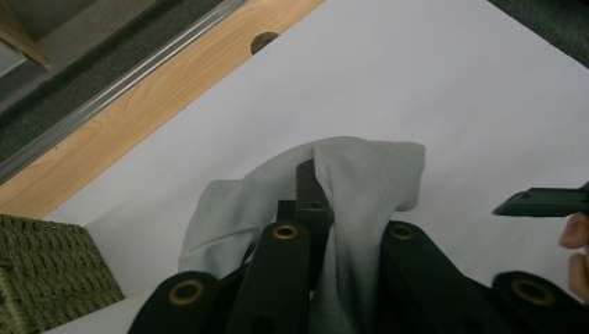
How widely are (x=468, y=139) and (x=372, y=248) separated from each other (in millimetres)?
333

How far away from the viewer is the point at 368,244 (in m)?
0.073

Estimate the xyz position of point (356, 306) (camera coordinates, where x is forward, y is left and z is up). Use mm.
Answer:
(72, -15, -34)

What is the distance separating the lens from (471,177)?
0.333m

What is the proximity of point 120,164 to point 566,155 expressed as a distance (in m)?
0.523

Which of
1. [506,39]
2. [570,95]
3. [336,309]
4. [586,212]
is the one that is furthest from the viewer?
[506,39]

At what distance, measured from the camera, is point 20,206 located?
15.45 inches

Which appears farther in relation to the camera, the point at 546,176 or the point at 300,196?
the point at 546,176

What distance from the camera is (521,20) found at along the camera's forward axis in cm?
106.2

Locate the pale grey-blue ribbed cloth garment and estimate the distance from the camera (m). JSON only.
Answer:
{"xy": [360, 181], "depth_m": 0.088}

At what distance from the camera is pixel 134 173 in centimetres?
37.3

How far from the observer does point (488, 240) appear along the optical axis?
31.3 cm

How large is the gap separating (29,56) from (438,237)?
1591mm

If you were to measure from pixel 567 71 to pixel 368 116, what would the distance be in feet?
0.797

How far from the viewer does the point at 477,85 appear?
0.365 m

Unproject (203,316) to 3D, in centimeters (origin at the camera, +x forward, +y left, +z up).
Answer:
(5.2, 1.6, -2.6)

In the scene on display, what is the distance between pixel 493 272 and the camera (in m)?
0.303

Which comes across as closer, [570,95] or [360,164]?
[360,164]
